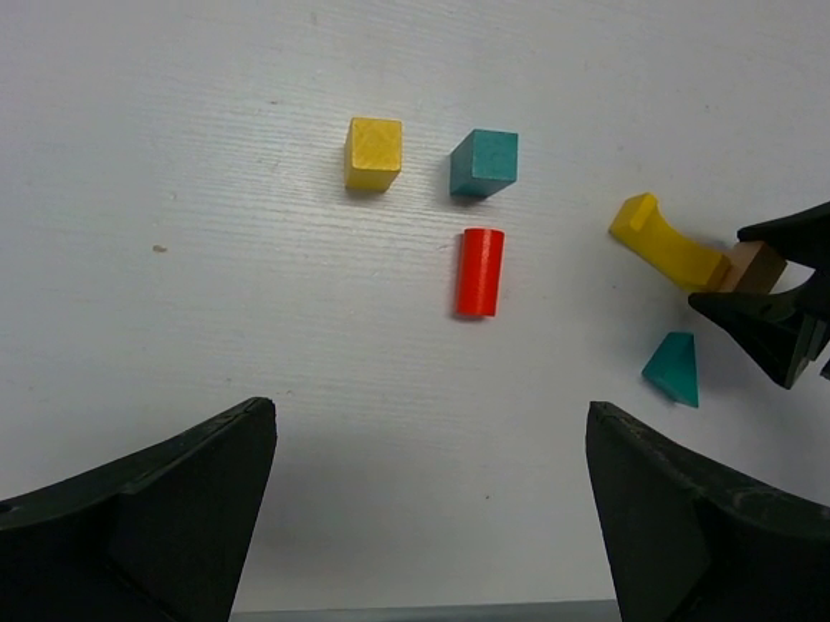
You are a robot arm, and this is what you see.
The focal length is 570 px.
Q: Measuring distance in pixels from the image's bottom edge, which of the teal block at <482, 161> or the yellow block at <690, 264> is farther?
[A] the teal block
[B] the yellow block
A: A
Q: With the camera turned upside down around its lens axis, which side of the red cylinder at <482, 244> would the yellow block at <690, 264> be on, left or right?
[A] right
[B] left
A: B
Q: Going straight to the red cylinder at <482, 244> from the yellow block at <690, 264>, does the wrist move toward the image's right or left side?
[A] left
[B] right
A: A
